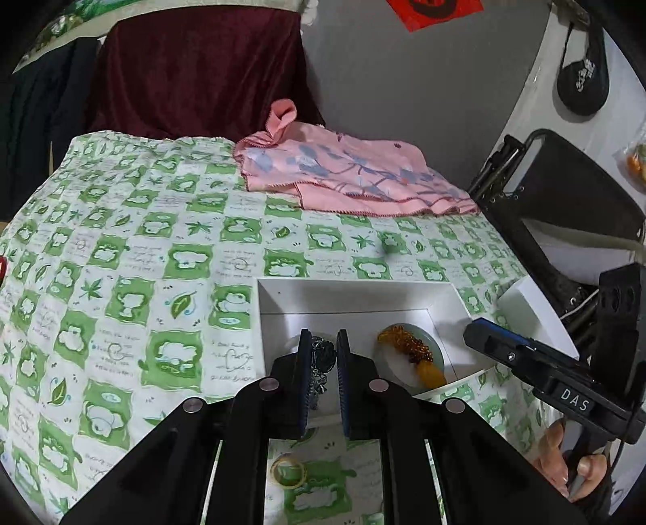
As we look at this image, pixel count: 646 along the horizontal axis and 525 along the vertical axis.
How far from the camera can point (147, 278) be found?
0.176 meters

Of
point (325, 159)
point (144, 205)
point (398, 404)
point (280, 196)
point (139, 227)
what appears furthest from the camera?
point (325, 159)

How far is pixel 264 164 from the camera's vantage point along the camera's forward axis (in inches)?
13.38

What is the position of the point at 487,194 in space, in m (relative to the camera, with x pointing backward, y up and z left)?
(-0.650, 0.263, -0.529)

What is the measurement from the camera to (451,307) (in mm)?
221

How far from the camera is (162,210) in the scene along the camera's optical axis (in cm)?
23.4

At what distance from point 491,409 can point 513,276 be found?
0.312 m

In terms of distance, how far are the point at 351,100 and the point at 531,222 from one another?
24.52 inches

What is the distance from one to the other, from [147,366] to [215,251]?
125 mm

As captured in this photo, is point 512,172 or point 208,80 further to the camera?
point 512,172

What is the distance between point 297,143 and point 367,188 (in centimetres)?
15.7

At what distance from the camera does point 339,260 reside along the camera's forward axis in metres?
0.265

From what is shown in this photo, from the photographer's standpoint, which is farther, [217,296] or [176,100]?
[176,100]

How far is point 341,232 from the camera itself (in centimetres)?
29.9

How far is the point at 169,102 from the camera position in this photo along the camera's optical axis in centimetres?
31.7

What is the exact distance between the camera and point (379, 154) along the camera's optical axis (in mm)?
603

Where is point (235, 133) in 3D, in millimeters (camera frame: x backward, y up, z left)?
(-388, 265, 167)

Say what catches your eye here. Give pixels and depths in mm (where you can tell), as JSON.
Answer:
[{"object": "dark chain necklace", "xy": [321, 358]}, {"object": "white box lid", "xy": [533, 315], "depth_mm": 251}, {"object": "pink garment", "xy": [347, 174], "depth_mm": 391}, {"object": "pale green bangle", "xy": [434, 347]}, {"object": "white open box", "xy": [351, 295], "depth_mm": 198}, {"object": "pale yellow ring", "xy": [288, 473]}]
